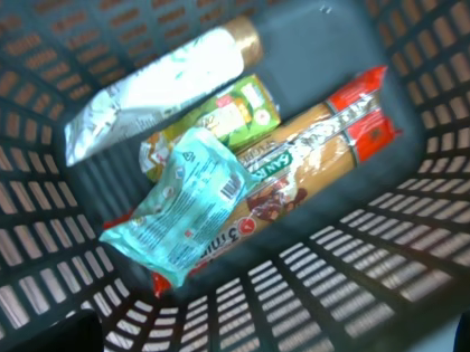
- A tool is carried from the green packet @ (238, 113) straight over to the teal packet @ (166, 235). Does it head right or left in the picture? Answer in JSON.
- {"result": "left"}
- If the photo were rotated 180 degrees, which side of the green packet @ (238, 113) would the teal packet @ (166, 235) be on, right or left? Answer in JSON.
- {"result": "right"}
